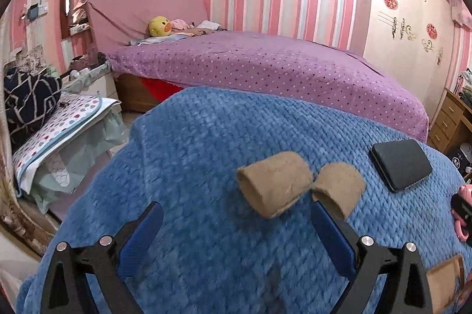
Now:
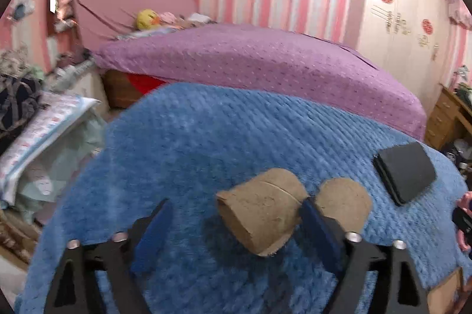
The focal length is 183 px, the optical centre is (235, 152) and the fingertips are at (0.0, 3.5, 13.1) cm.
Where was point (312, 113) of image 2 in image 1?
[315, 113]
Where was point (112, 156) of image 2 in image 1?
[144, 143]
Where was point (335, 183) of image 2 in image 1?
[333, 167]
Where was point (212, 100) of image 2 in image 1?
[229, 101]
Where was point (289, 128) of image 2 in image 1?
[295, 125]
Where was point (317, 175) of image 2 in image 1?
[318, 161]
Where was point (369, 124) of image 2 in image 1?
[366, 123]
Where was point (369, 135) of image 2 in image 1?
[365, 132]
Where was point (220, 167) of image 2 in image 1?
[238, 152]
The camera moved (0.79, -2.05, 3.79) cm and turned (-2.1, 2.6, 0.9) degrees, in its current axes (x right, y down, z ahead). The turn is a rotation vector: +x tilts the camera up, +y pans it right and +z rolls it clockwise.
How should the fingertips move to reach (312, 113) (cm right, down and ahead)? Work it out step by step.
In image 1: (315, 113)
Lens distortion: small
With the camera's turn undone = (315, 113) rotated by (2.1, -2.6, -0.9) degrees = (305, 106)
Shift in x = 305 − 312 = -7 px, too small to triangulate
Depth by eye ≈ 23.5 cm
Right of the camera ≈ 10.7 cm
Down from the camera ≈ -5.4 cm
From the fingertips = (right, down, depth) − fingertips = (10.7, -5.4, 23.5) − (0.0, 3.5, 13.1) = (10.7, -8.9, 10.4) cm
Between the fingers? no
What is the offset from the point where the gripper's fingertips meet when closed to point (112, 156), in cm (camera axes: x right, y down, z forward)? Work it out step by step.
In image 1: (144, 143)
Lens distortion: too large to triangulate
Depth by eye ≈ 15.1 cm
Right of the camera ≈ -12.3 cm
Down from the camera ≈ 0.4 cm
From the fingertips = (right, down, depth) − fingertips = (-12.3, 0.4, 15.1) − (0.0, 3.5, 13.1) = (-12.3, -3.1, 2.0) cm
Between the fingers? no
